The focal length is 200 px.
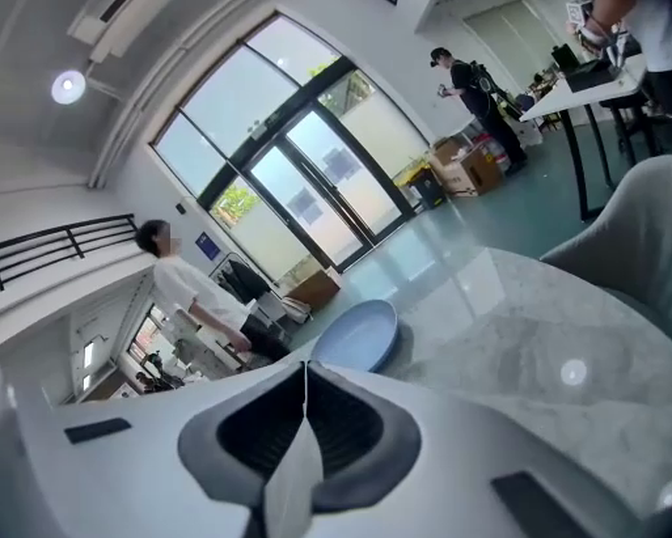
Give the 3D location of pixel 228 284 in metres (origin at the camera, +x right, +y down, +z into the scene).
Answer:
(-1.704, 0.258, 2.860)

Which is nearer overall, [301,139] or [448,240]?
[448,240]

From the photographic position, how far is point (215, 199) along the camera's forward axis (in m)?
2.91

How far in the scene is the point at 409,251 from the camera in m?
2.34

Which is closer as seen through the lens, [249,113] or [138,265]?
[138,265]

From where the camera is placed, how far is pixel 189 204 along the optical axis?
2.60 meters

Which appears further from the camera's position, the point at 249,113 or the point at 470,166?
the point at 249,113

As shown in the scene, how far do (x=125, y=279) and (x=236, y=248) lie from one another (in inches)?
70.64

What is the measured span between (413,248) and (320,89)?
9.143 feet

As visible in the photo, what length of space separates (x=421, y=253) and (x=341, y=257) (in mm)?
1436

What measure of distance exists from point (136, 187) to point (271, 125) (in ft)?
9.05

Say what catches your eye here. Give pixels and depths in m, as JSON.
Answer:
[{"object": "blue plate", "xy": [358, 337], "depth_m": 0.490}]

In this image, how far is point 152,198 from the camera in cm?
248.8

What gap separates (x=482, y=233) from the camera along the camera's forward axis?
5.225 ft

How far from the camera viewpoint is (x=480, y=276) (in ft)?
1.19

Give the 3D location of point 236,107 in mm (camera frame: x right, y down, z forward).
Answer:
(-1553, -2678, 2443)

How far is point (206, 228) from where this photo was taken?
273.5 centimetres

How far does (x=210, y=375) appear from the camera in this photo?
310.9 centimetres
